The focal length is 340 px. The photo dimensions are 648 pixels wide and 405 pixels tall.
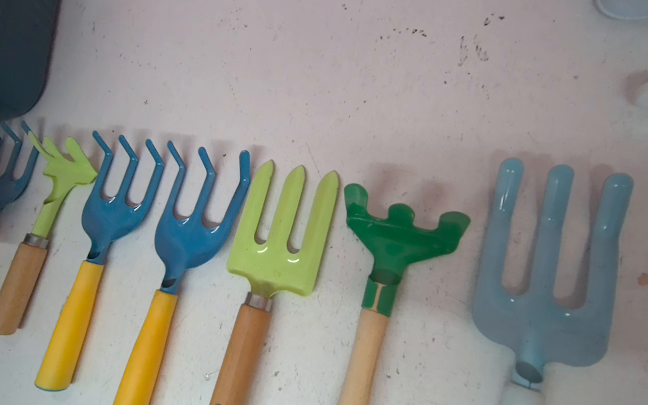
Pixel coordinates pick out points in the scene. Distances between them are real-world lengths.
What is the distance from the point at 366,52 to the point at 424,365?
0.726 ft

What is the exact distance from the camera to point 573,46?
0.824 feet

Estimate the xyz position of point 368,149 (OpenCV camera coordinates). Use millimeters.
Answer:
(31, -35, 261)

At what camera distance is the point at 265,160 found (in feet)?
0.911

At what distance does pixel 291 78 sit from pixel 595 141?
0.701ft

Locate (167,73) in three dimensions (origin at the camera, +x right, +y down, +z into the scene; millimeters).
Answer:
(-154, -116, 330)

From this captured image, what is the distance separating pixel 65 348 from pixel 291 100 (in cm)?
26.7

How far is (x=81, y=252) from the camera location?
0.293m

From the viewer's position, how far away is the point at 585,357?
0.186 m

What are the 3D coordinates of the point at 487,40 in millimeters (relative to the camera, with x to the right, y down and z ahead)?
(114, -106, 266)

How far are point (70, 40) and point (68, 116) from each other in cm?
9.5

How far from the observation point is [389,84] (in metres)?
0.273

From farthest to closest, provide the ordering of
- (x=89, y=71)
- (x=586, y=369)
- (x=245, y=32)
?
(x=89, y=71)
(x=245, y=32)
(x=586, y=369)

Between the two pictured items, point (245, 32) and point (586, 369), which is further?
point (245, 32)

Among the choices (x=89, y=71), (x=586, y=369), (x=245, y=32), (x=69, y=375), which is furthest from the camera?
(x=89, y=71)

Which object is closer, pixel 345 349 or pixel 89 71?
pixel 345 349

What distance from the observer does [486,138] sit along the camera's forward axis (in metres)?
0.244

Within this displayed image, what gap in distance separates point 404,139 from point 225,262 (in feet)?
0.523

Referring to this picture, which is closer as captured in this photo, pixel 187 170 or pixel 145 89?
pixel 187 170

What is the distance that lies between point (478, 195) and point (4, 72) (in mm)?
454

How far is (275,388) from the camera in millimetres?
222

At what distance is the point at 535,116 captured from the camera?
0.242 meters

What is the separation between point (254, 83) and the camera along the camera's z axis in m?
0.302
